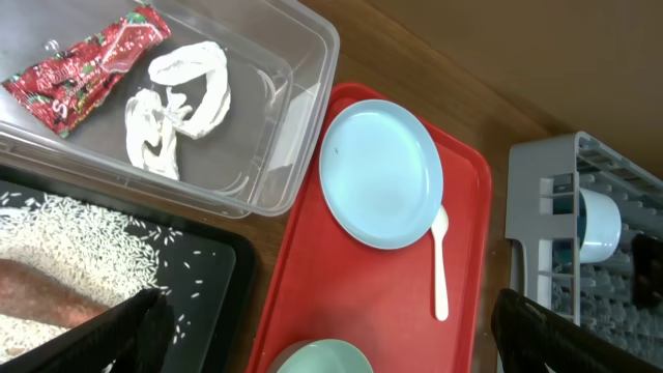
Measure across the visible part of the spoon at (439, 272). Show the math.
Actual span ≈ 14.8 cm
Opposite edges: (439, 208), (439, 320)
Span in the image = 320 - 208 = 112 px
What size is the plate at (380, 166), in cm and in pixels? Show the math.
Actual span ≈ 18.6 cm
Opposite edges: (366, 101), (395, 247)
Span in the image = √((395 - 366)² + (247 - 101)²) = 149 px
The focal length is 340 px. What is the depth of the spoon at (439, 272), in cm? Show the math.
Depth = focal length · actual span / span in the image = 340 · 14.8 / 112 = 44.9 cm
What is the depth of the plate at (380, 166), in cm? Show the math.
Depth = focal length · actual span / span in the image = 340 · 18.6 / 149 = 42.4 cm
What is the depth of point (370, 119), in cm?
43.2
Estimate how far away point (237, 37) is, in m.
0.35
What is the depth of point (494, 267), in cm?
50.8
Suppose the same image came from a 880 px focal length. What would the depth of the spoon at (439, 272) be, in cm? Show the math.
Depth = focal length · actual span / span in the image = 880 · 14.8 / 112 = 116.3 cm
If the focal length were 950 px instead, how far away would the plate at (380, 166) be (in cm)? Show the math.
Depth = focal length · actual span / span in the image = 950 · 18.6 / 149 = 118.6 cm
